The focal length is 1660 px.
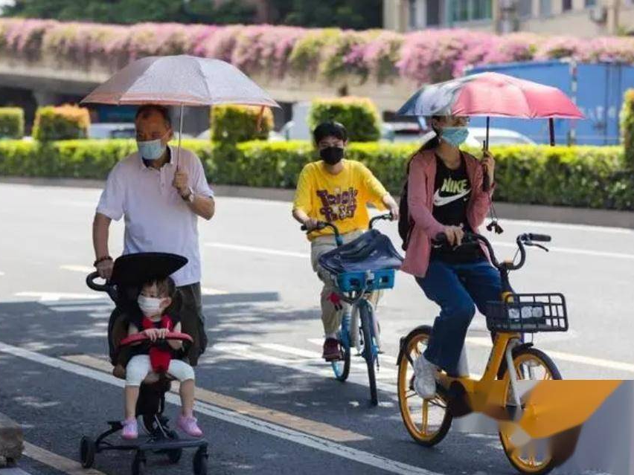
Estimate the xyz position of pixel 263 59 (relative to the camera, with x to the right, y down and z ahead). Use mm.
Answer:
(-1866, -6264, 58150)

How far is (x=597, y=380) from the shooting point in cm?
718

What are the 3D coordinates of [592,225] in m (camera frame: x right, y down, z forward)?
(4.22, -0.18, 25.41)

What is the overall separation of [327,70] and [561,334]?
4248 centimetres

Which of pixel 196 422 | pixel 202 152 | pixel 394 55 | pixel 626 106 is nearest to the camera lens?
pixel 196 422

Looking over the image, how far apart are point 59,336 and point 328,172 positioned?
3.84 m

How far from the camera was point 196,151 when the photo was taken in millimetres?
38552

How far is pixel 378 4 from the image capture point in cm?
7089

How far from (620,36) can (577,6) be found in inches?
247

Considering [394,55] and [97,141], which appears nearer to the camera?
[97,141]

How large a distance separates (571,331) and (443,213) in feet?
17.3

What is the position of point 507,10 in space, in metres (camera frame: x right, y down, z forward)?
(7.06, -8.45, 61.56)

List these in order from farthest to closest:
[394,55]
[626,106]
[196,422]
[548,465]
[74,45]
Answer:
[74,45], [394,55], [626,106], [196,422], [548,465]

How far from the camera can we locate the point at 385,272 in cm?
988

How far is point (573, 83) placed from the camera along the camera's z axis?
3608cm

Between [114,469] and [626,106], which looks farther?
[626,106]

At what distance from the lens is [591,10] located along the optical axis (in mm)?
56348

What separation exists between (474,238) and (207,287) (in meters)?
9.42

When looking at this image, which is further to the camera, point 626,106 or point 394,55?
point 394,55

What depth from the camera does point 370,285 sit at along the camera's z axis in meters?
9.91

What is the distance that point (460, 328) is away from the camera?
8143 millimetres

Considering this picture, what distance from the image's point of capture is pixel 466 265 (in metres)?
8.29

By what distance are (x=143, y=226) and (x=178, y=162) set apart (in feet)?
1.19
